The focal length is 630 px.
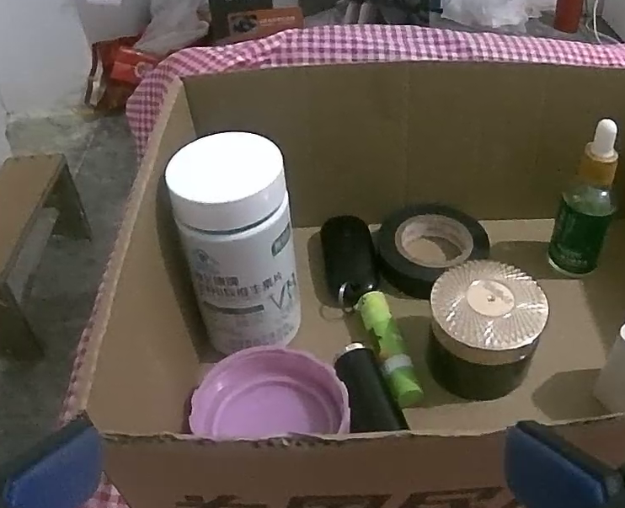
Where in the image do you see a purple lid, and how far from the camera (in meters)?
(268, 402), 0.301 meters

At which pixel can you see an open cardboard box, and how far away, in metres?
(432, 502), 0.206 metres

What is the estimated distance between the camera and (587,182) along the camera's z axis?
31.7cm

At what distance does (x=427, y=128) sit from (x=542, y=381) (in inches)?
6.03

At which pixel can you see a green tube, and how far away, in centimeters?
(387, 344), 31.1 centimeters

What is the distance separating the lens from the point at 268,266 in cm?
28.5

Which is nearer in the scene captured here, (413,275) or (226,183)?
(226,183)

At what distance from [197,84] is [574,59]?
14.56 inches

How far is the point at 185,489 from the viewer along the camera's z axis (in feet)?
0.647

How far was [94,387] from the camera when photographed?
7.35 inches

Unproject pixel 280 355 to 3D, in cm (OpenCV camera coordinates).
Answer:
(-1.5, 4.9, 30.2)

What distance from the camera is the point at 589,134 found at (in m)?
0.347

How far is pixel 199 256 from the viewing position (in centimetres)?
27.7

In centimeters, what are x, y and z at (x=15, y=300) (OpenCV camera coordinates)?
(-43.0, 6.4, 84.0)

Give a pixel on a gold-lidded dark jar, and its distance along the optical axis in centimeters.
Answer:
[484,324], 28.3 centimeters

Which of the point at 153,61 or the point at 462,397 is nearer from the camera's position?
the point at 462,397

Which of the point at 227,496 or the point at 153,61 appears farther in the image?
the point at 153,61

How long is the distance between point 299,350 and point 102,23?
1393 millimetres

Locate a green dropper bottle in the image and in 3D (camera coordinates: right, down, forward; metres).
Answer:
(585, 210), at (0.150, -0.025, 0.322)

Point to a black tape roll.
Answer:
(435,251)

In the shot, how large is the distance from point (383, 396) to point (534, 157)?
177 millimetres

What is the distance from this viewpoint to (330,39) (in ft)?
1.732

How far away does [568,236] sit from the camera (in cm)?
33.8
